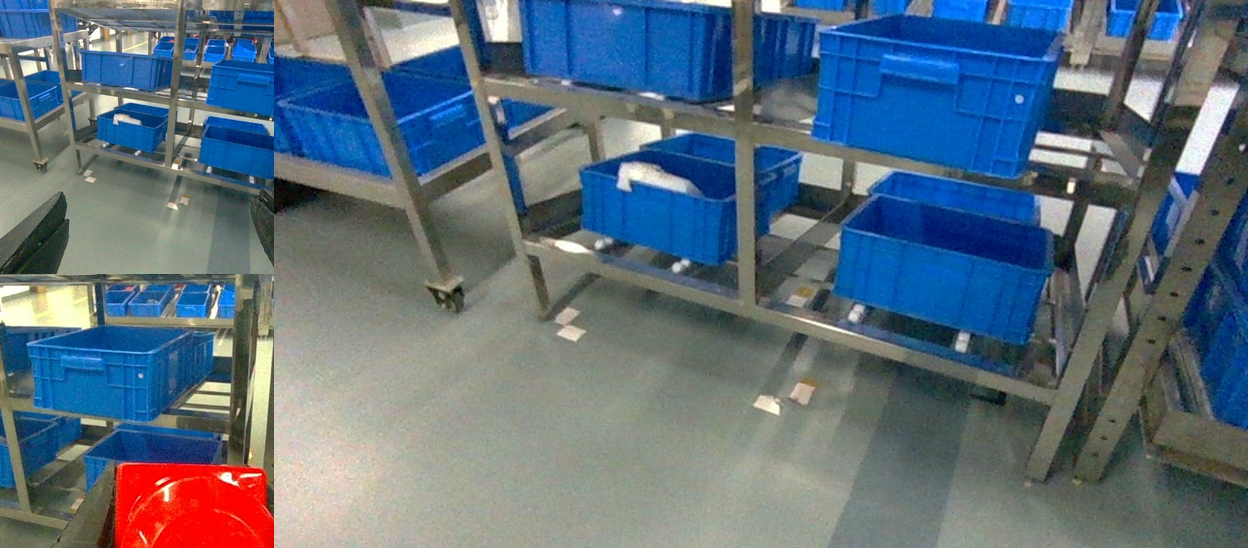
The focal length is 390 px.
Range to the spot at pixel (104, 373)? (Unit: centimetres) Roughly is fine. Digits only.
88
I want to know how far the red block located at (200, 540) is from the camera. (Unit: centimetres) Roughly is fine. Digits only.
7
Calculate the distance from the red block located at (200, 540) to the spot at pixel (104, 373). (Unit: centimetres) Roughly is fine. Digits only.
82
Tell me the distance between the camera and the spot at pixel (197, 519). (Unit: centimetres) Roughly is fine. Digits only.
7
